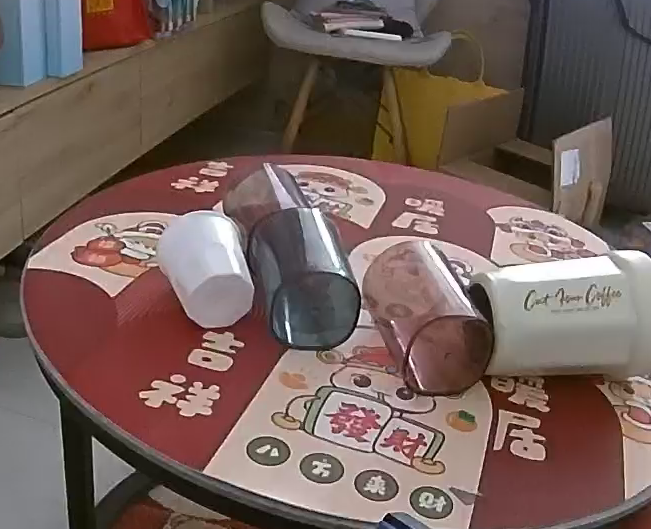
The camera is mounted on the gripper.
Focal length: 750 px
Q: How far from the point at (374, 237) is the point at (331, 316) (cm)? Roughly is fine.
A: about 21 centimeters
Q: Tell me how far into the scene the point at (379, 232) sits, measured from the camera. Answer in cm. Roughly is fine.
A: about 70 centimeters
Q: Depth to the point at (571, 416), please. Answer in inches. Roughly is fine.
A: about 19 inches
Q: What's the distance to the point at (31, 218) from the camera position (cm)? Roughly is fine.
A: about 112 centimeters
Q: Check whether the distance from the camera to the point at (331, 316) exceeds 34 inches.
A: no
